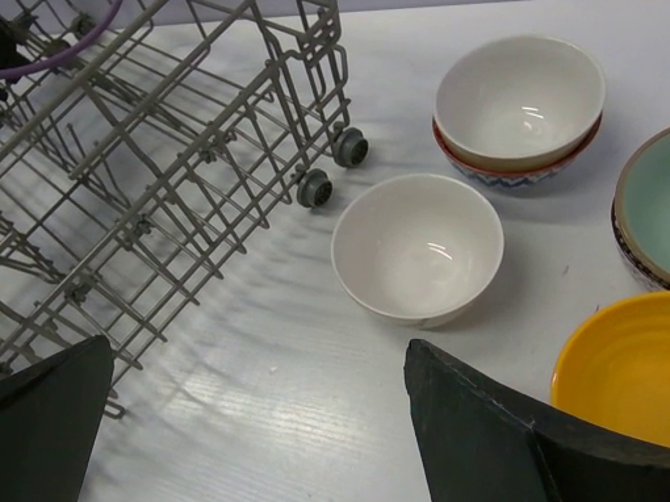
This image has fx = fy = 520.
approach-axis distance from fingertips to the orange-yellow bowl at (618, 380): 2.6 inches.
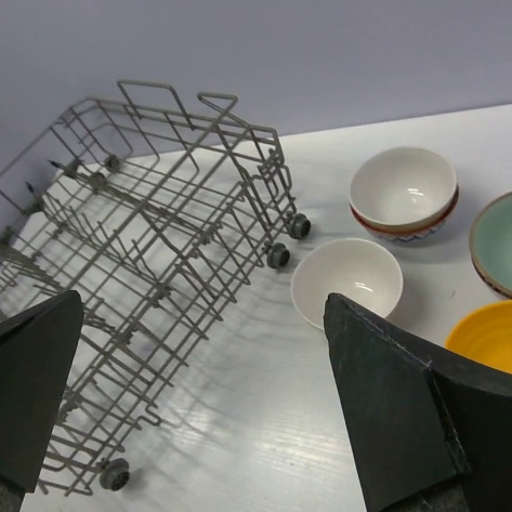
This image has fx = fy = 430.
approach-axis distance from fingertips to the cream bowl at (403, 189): 12.2 inches.
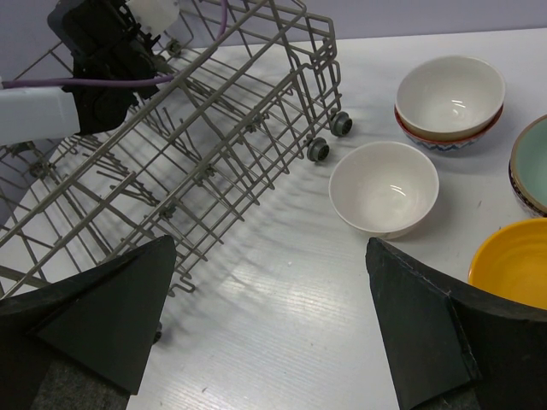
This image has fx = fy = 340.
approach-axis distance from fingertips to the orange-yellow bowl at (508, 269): 2.5 inches.
